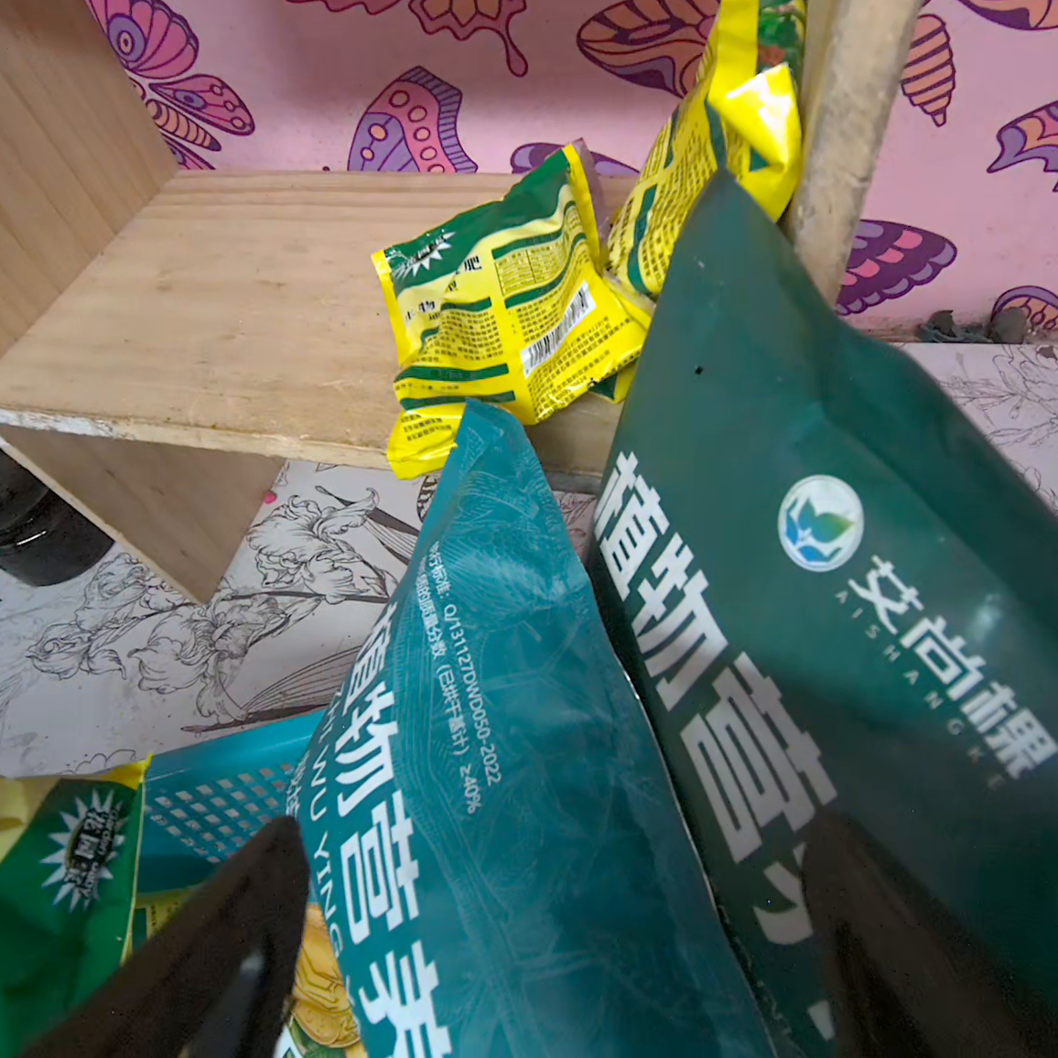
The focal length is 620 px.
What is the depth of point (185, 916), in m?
0.072
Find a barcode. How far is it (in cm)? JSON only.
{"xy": [535, 353], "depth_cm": 23.6}
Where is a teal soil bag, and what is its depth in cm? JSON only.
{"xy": [883, 651], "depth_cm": 11.9}
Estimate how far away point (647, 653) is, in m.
0.175
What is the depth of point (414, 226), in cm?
33.7
